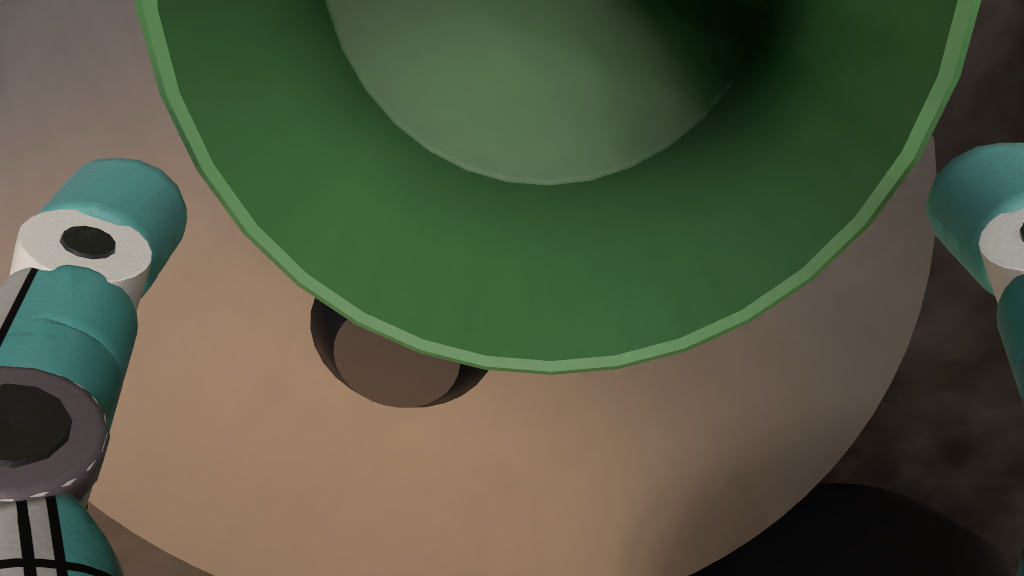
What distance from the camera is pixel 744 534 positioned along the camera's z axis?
10.52 inches

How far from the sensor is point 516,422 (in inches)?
9.61

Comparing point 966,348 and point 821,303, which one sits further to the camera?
point 966,348

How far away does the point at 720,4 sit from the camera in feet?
0.57

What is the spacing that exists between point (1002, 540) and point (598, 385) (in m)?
0.23

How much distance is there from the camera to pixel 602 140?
19.0 centimetres

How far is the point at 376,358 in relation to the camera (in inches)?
8.05

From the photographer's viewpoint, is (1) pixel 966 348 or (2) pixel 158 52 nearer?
(2) pixel 158 52

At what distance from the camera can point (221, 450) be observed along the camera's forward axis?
0.26m

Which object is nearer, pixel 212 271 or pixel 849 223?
pixel 849 223

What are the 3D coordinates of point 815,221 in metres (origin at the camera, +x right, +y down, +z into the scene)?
(0.050, -0.011, 0.119)

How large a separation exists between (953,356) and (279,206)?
26.6cm

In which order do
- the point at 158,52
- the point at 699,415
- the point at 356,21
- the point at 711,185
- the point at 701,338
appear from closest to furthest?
the point at 158,52, the point at 701,338, the point at 711,185, the point at 356,21, the point at 699,415

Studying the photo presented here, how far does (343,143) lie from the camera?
0.16 meters

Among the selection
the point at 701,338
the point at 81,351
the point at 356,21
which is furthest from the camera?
the point at 356,21

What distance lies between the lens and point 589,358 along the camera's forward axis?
126 millimetres

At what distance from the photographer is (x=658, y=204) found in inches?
6.57

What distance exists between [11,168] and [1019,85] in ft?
1.00

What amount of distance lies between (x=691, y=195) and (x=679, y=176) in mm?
13

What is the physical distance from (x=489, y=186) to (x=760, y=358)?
10.4 centimetres

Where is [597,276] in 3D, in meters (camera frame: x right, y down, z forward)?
(0.018, -0.002, 0.150)

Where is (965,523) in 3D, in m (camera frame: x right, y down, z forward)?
(0.205, 0.106, 0.325)

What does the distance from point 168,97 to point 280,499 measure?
198 millimetres
